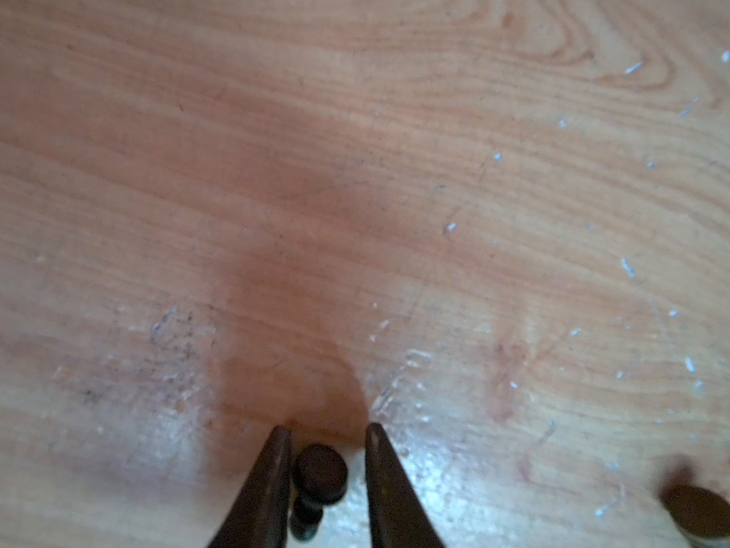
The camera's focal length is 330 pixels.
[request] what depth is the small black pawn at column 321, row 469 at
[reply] 8.9 cm
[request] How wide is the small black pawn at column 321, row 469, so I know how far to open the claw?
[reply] 1.2 cm
